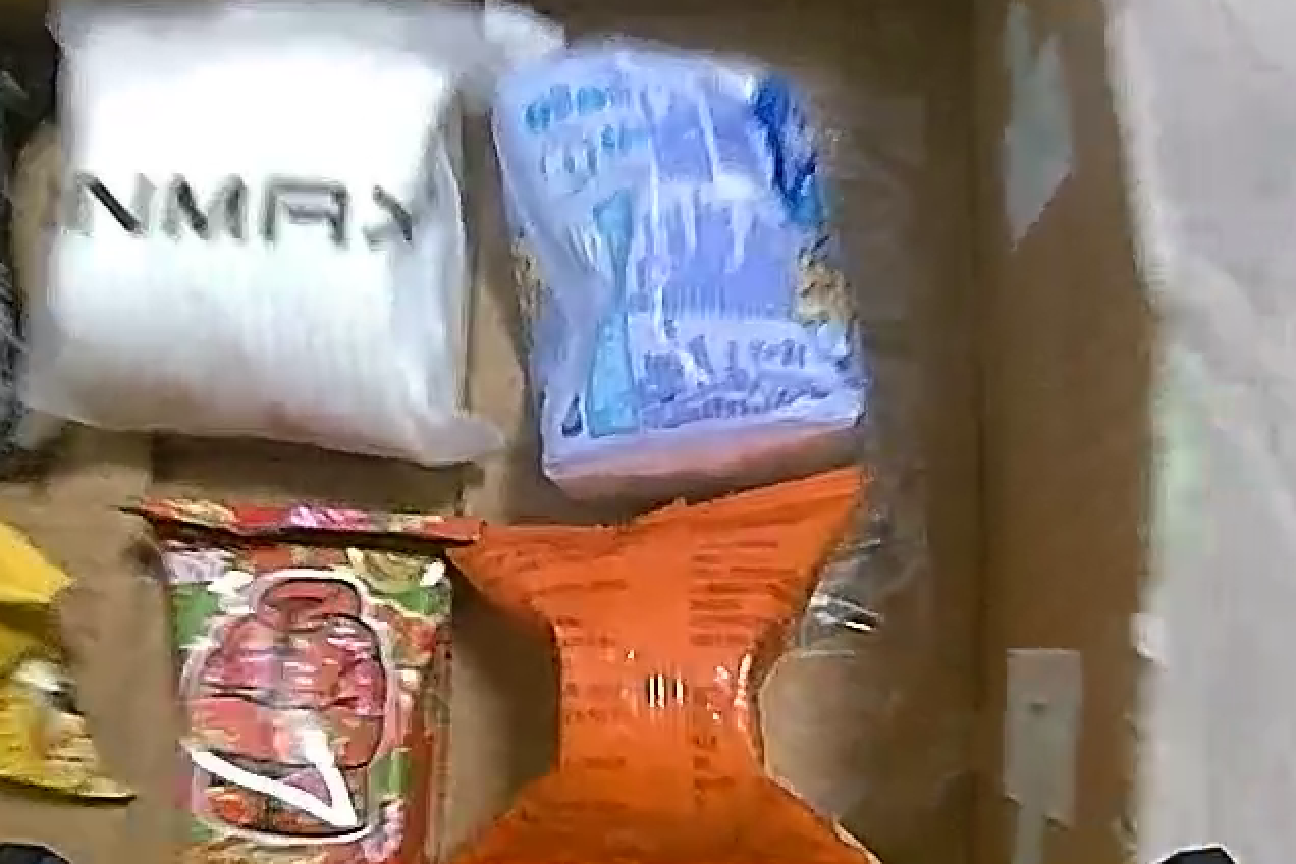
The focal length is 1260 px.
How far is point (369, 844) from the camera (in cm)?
24.8
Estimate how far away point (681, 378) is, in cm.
23.7
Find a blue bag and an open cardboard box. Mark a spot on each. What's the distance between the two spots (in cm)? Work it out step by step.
Blue bag: pixel (681, 263), depth: about 24.1 cm
Open cardboard box: pixel (1044, 422), depth: about 22.4 cm
Difference in the image plane: about 7.4 cm
Depth difference = 24.1 - 22.4 = 1.7 cm
Distance = sqrt(difference in the image plane^2 + depth difference^2) = sqrt(7.4^2 + 1.7^2) = 7.6 cm
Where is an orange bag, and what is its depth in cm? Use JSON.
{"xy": [681, 704], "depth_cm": 22.0}
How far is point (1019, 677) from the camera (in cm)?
22.9
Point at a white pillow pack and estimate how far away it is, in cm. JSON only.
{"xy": [251, 227], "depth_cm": 24.4}
